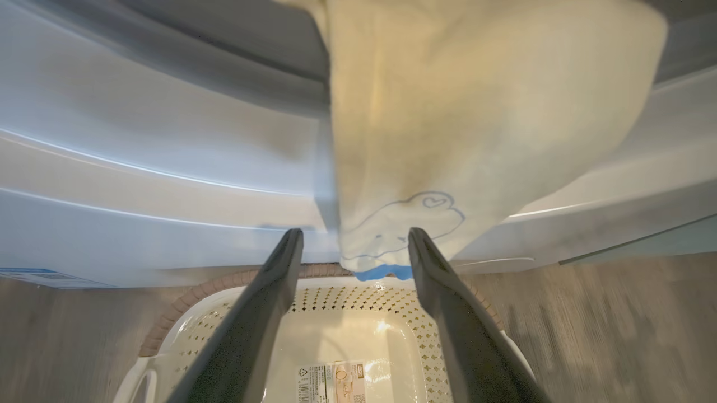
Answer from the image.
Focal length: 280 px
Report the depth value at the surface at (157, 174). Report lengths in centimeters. 12.7 centimeters.
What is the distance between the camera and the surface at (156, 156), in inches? 4.6 inches.
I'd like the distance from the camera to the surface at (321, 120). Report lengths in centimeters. 10.6 centimeters.
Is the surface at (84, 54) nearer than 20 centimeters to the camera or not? Yes.
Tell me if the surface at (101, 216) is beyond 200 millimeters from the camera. No.
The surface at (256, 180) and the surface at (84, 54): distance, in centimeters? 8.0 centimeters.
